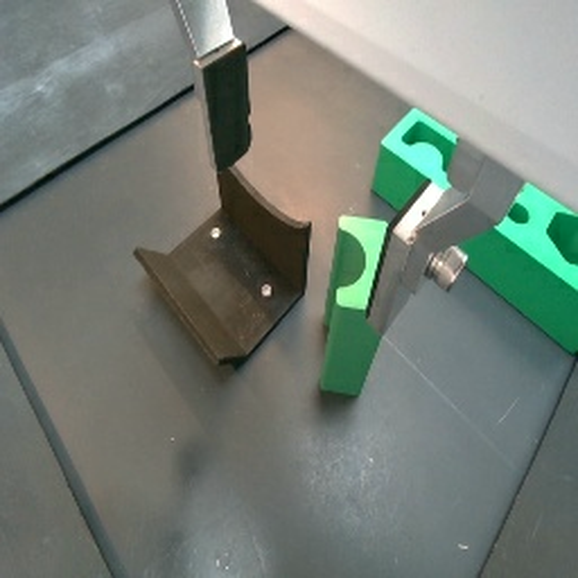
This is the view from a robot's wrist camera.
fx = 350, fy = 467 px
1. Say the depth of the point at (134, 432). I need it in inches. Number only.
11.2
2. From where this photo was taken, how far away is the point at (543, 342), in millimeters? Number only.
325
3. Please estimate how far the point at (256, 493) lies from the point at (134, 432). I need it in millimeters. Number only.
106
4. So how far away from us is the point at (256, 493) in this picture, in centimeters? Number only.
26.5
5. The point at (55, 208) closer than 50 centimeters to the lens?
Yes.
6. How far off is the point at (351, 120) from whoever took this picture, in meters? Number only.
0.465
